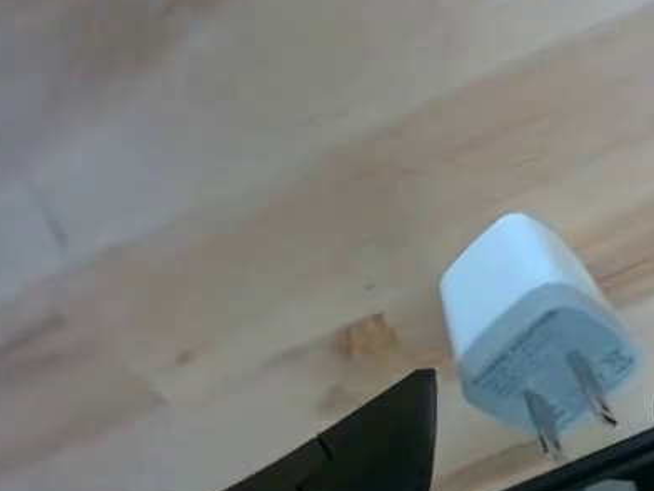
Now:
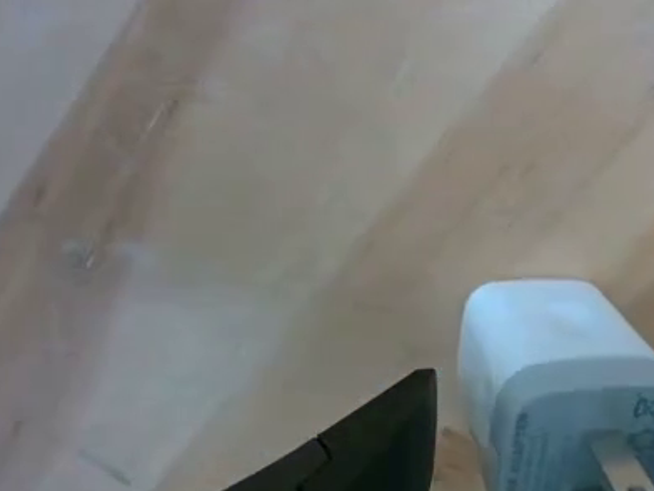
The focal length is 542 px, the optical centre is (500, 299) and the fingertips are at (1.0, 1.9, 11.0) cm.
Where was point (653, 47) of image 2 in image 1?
out of view
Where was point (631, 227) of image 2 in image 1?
[605, 208]
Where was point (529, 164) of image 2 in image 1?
[552, 124]
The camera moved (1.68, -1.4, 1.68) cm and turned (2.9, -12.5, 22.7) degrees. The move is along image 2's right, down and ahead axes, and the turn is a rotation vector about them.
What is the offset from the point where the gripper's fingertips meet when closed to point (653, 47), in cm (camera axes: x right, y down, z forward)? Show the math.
Match in image 1: out of view, so can't triangulate
Estimated depth ≈ 9.6 cm
Right of the camera = (x − centre x) × depth / focal length = (653 − 500) × 9.6 / 542 = 2.7 cm
Down from the camera = (y − centre y) × depth / focal length = (47 − 299) × 9.6 / 542 = -4.5 cm
Offset = (right, down, depth) − fingertips = (2.7, -4.5, 9.6) − (1.0, 1.9, 11.0) = (1.7, -6.4, -1.4) cm
Would closing now pinch that exact spot? no
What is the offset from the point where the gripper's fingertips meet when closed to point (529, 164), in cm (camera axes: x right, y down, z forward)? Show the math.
Match in image 1: (552, 124)
Lens distortion: small
Without the rotation = (552, 124) rotated by (-2.9, 12.5, -22.7) degrees = (602, 118)
Parallax in x = 602 − 529 = 73 px
Pixels from centre = 602 − 500 = 102 px
Depth = (focal length × move right − pixels from centre × move ahead) / parallax = (542 × 1.68 − 102 × 1.68) / 73 = (910.56 − 171.36) / 73 = 739.2 / 73 = 10.1 cm
Right of the camera = (x − centre x) × depth / focal length = (529 − 500) × 10.1 / 542 = 0.5 cm
Down from the camera = (y − centre y) × depth / focal length = (164 − 299) × 10.1 / 542 = -2.5 cm
Offset = (right, down, depth) − fingertips = (0.5, -2.5, 10.1) − (1.0, 1.9, 11.0) = (-0.5, -4.4, -0.9) cm
Would closing now pinch that exact spot? no
